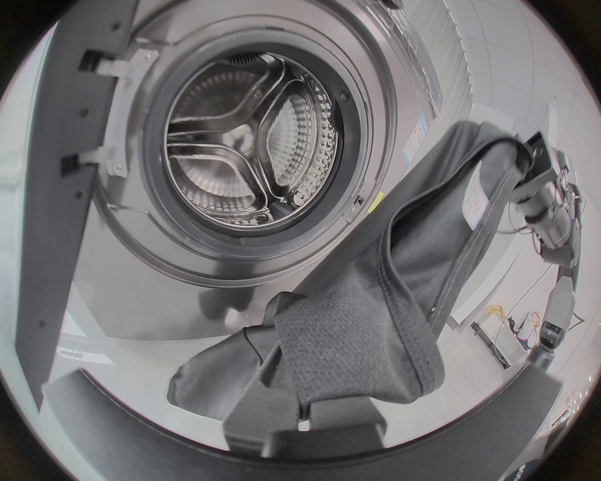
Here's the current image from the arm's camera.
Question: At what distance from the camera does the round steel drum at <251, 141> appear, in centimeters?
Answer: I'd estimate 39.0 centimeters.

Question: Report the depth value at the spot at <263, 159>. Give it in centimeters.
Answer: 44.1 centimeters.

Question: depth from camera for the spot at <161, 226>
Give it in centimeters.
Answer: I'd say 16.6 centimeters.

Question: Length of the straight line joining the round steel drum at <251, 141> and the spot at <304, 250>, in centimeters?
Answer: Somewhere around 32.9 centimeters.

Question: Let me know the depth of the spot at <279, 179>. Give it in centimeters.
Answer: Depth: 52.6 centimeters.

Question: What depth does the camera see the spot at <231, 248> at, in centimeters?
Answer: The depth is 23.8 centimeters.

